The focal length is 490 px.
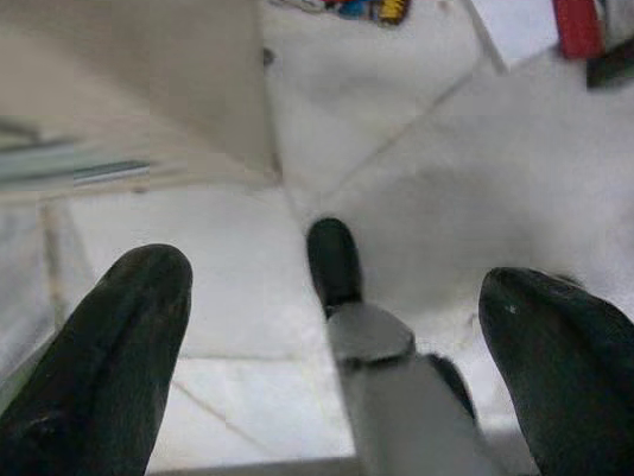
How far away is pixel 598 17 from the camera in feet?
2.006

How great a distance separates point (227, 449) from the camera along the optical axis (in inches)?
27.23

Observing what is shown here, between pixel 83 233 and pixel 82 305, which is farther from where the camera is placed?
pixel 83 233

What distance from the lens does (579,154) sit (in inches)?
25.78

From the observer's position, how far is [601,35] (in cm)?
61.2

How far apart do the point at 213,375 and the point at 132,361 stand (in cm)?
64.8

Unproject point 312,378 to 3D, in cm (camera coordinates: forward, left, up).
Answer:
(68.1, 0.6, -19.8)

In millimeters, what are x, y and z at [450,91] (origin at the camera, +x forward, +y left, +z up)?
(649, -177, 194)

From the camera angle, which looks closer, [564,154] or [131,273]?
[131,273]

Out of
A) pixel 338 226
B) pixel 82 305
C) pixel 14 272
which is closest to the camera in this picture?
pixel 82 305

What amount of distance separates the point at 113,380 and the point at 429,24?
0.671 meters

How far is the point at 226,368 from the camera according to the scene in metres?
0.681

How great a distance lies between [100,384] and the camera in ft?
0.200

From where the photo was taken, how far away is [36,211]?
674 mm

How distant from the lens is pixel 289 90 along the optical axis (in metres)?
0.647

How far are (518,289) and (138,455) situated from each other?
0.073 meters

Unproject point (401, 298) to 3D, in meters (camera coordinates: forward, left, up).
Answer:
(0.671, -0.117, -0.084)

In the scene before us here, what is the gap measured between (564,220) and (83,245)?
66.7 cm

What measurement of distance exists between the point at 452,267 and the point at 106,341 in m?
0.640

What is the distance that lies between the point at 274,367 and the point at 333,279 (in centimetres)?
19.4

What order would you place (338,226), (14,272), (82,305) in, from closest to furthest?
(82,305)
(338,226)
(14,272)

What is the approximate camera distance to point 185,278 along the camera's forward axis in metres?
0.100

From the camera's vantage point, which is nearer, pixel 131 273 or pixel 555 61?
pixel 131 273
